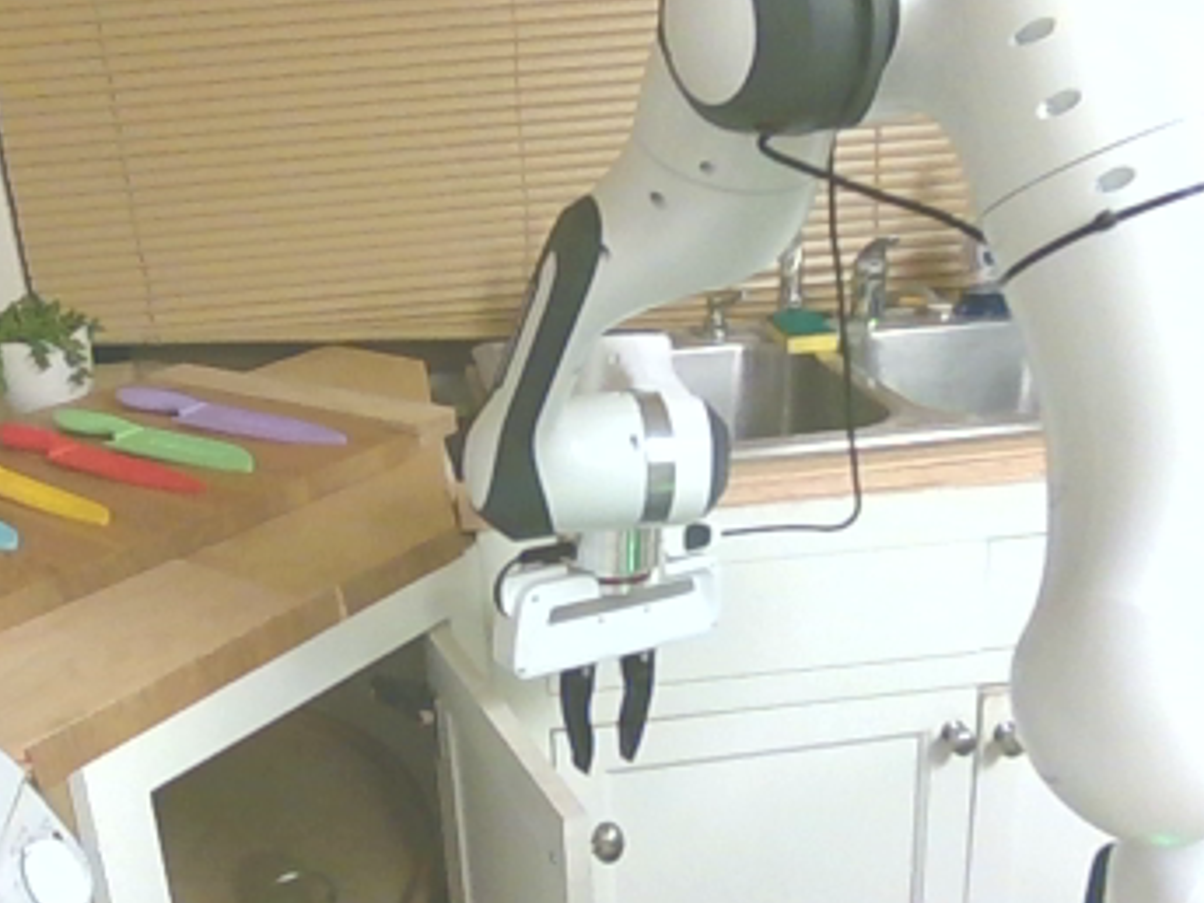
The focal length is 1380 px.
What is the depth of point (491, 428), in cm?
90.6
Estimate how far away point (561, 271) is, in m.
0.808
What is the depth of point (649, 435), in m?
0.918
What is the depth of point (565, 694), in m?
1.090
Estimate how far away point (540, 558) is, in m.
1.037
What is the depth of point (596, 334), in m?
0.826
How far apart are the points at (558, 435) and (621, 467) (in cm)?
4.9
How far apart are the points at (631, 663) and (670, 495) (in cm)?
22.1
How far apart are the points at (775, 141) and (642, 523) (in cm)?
30.5
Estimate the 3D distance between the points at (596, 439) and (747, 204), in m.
0.213
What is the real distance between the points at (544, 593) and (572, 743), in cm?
14.9
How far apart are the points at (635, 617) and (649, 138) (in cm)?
43.3
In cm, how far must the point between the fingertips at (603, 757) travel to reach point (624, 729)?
2.9
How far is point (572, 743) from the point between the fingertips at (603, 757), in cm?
3.4
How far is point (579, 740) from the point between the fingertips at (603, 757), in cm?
4.2
